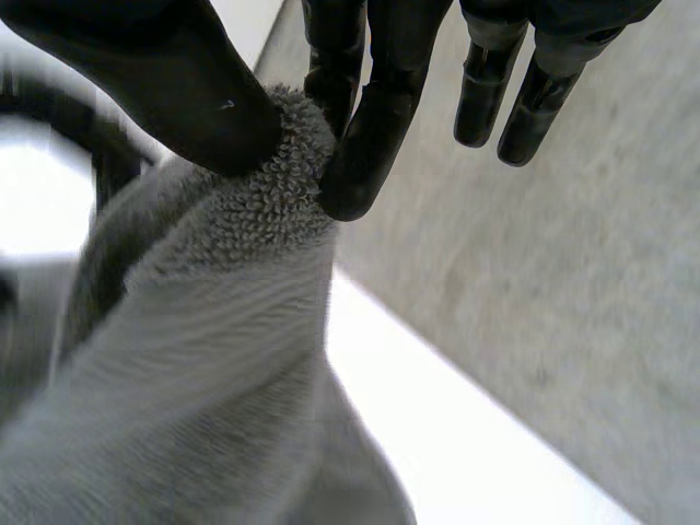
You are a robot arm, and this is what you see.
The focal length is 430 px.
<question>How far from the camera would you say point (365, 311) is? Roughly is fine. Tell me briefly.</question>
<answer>70 cm.</answer>
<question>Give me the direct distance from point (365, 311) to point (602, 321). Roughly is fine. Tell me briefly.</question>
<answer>approx 34 cm</answer>
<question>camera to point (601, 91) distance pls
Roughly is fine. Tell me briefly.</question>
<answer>Maybe 57 cm.</answer>
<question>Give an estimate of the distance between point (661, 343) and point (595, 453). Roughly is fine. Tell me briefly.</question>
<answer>17 cm</answer>
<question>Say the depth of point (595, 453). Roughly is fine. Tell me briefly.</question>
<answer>Looks like 58 cm.</answer>
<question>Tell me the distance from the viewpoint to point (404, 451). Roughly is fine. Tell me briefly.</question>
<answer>About 45 cm.</answer>
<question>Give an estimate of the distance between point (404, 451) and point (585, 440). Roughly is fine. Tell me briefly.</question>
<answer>Straight line: 30 cm.</answer>
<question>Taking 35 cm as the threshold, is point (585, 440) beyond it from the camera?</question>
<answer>Yes</answer>
